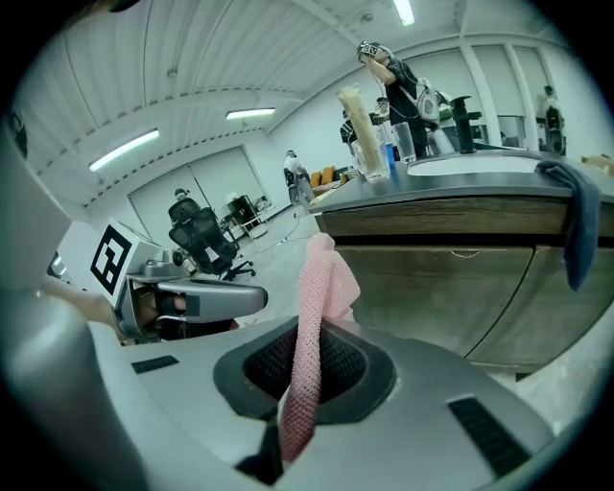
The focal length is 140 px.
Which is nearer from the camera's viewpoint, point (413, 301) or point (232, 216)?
point (413, 301)

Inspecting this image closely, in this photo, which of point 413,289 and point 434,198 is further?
point 413,289

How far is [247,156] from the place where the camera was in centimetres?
392.5

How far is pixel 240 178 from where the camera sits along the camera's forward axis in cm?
396.8

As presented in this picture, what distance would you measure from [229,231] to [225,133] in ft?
11.707

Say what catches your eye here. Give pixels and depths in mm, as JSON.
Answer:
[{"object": "cabinet doors", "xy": [432, 278], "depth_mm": 214}, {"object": "pink cloth", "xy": [322, 276], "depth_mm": 102}]

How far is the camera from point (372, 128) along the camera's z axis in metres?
0.248

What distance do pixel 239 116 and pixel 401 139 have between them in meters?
3.436

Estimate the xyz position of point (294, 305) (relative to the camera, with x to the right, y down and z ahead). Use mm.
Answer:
(-111, 482, 1124)

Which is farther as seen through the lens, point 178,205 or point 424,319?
point 178,205

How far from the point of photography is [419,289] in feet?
0.789

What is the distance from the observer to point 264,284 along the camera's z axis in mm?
1555

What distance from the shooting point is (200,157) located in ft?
9.945

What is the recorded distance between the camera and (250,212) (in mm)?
3754

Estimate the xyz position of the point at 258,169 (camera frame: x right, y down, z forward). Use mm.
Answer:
(-1561, -2431, 4170)

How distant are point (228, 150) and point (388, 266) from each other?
5.093m

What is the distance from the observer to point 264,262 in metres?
2.043

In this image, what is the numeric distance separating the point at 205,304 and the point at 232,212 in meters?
4.191
